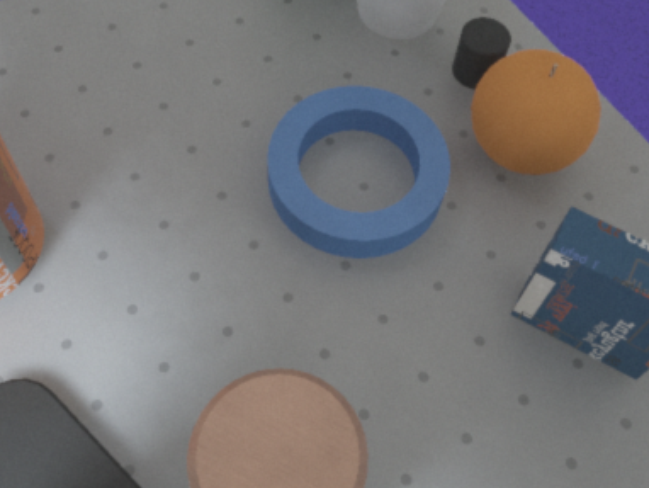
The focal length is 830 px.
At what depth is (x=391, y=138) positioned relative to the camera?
1.782 feet

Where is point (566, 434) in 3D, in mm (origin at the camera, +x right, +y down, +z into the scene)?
(133, 104, 464)

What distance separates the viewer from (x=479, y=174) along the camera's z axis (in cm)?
53.8

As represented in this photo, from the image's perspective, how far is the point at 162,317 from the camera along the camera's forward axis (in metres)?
0.484

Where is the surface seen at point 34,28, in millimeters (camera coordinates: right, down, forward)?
(-205, -153, 576)

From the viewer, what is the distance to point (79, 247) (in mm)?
501

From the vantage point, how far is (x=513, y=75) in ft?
1.606

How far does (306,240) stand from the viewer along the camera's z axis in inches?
19.94

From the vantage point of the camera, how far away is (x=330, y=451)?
34.4 centimetres

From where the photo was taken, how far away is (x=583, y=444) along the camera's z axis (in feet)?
1.515

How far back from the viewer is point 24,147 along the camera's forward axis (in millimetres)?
532
